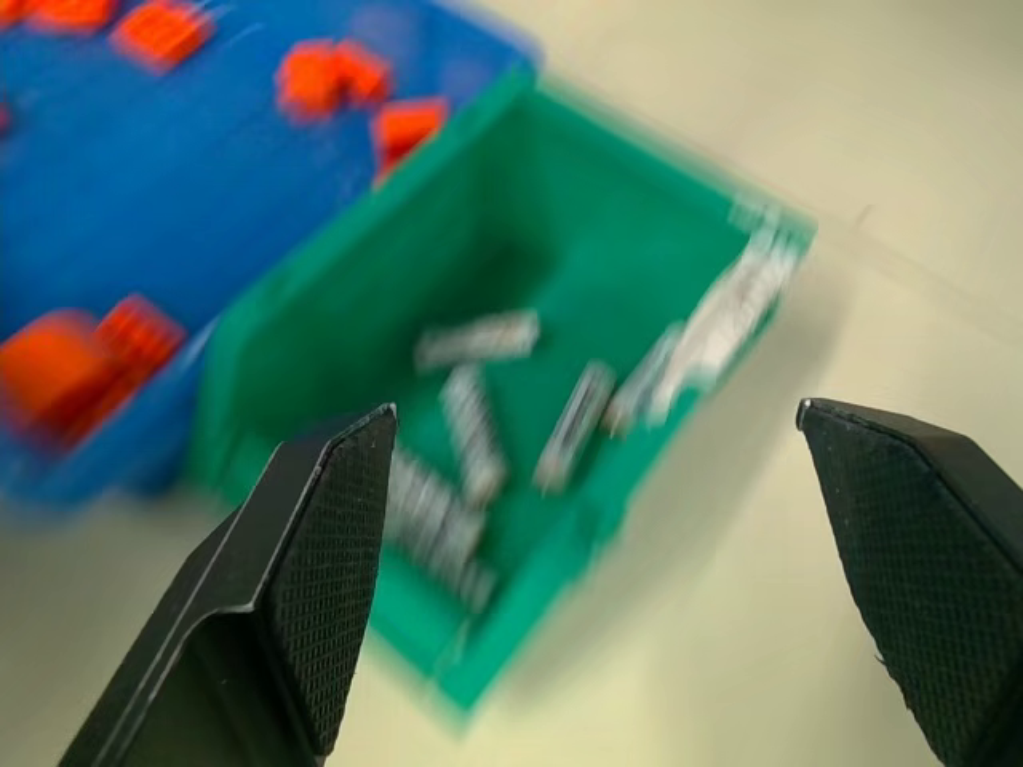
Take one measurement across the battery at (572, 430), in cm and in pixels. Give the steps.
Actual size ≈ 5.5 cm
Edges: (542, 490), (606, 365)
Apparent size = sqrt((606 - 542)^2 + (490 - 365)^2) = 140 px
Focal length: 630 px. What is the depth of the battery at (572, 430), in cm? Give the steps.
Distance from the camera = focal length * actual size / apparent size = 630 * 5.5 / 140 = 24.8 cm
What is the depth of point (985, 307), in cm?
27.8
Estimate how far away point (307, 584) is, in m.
0.065
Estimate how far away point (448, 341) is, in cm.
25.1
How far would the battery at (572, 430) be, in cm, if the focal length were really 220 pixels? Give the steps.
Distance from the camera = focal length * actual size / apparent size = 220 * 5.5 / 140 = 8.6 cm
